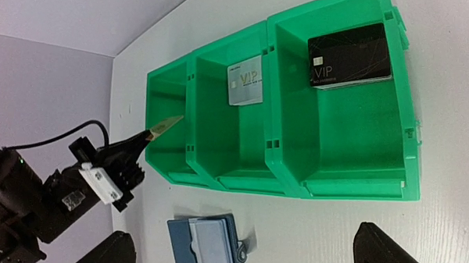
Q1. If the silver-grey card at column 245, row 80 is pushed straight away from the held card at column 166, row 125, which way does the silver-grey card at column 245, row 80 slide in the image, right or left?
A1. right

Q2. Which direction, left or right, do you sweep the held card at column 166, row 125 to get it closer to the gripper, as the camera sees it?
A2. right

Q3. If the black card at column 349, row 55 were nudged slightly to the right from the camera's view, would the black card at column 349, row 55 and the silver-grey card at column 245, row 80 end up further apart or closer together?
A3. further apart

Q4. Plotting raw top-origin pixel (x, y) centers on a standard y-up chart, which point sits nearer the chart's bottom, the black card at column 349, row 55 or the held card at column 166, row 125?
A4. the black card

